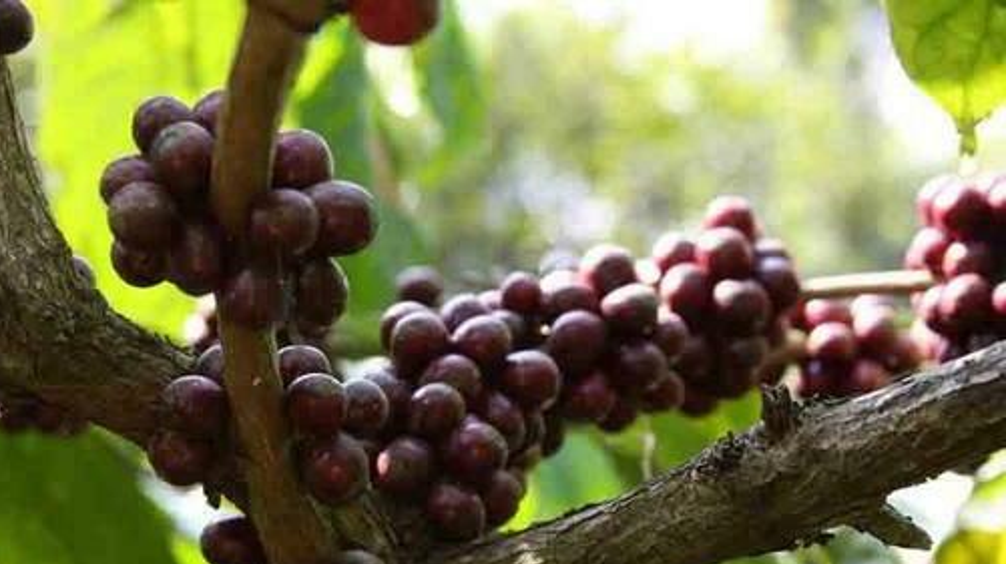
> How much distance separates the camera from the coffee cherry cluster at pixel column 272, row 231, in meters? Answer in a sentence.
Measured from the camera, the coffee cherry cluster at pixel column 272, row 231 is 0.448 m away.
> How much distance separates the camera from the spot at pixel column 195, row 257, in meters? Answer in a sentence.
Measured from the camera, the spot at pixel column 195, row 257 is 0.455 m away.
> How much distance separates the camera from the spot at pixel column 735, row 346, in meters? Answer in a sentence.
Measured from the camera, the spot at pixel column 735, row 346 is 0.631 m away.
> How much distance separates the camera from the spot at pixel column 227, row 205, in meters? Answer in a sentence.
Measured from the camera, the spot at pixel column 227, row 205 is 0.450 m away.
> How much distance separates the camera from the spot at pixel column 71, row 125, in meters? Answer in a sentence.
Measured from the camera, the spot at pixel column 71, row 125 is 0.775 m away.
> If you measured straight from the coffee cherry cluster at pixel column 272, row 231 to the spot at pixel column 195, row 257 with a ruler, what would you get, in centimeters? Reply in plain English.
Straight-line distance, the coffee cherry cluster at pixel column 272, row 231 to the spot at pixel column 195, row 257: 1.6 cm.
